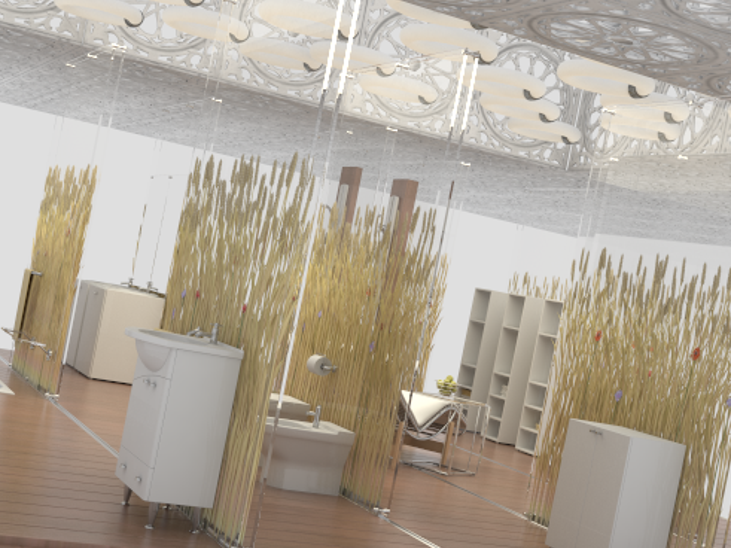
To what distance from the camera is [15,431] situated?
7800mm

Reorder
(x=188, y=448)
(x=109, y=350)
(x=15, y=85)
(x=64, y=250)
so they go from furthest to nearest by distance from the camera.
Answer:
(x=15, y=85)
(x=109, y=350)
(x=64, y=250)
(x=188, y=448)

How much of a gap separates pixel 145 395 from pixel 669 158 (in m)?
3.32

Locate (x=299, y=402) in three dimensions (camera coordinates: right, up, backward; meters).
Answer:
(-0.41, -0.81, -8.31)

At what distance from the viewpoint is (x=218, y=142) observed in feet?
22.1

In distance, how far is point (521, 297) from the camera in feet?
43.1

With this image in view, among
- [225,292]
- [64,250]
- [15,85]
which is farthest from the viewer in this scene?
[15,85]

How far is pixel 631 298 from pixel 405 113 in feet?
5.60

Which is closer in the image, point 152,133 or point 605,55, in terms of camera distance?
point 605,55

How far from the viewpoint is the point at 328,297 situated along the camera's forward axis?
8.37m

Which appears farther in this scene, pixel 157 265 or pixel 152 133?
pixel 152 133

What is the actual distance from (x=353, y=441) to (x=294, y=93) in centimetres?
251

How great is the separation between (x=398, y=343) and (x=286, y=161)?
6.12 feet

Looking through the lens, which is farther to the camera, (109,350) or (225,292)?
(109,350)

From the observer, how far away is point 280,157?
19.1ft

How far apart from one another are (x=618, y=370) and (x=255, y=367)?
2691 mm

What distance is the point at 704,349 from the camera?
684cm

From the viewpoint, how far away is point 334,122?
553 centimetres

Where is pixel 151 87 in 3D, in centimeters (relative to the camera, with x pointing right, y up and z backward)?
(-212, 185, -1328)

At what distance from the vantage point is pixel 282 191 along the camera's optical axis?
18.8 ft

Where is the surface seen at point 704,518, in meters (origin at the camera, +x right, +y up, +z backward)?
(1.72, -1.24, -6.59)

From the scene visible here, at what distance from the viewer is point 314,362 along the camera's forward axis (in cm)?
805

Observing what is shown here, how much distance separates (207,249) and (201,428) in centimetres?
113
